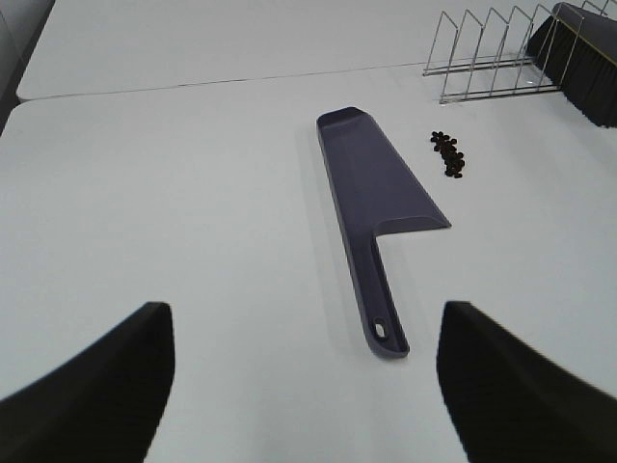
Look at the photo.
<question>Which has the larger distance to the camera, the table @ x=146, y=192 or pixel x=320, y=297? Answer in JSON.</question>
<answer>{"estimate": "table @ x=146, y=192"}</answer>
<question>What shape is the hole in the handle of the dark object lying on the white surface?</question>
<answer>oval</answer>
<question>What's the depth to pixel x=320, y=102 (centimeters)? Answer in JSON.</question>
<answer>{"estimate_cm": 61.2}</answer>
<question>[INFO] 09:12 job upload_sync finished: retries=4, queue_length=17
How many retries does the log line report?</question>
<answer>4 retries</answer>
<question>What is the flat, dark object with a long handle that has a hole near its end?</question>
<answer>a dustpan</answer>
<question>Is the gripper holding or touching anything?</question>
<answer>No, the gripper isn't holding or touching anything.</answer>
